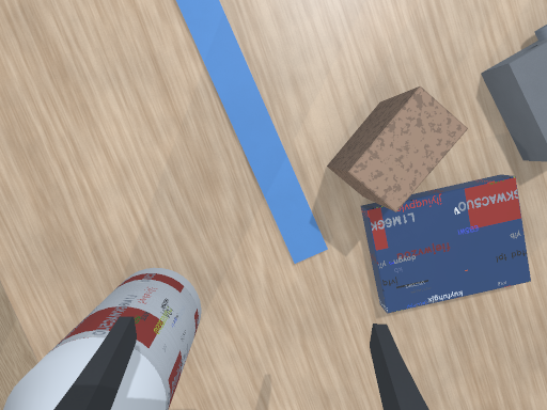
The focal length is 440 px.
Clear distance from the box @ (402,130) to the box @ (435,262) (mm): 6
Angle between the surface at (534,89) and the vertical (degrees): 90
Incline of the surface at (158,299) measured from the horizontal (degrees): 90
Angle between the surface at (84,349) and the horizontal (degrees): 90
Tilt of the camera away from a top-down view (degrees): 7
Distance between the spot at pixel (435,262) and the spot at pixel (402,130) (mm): 118
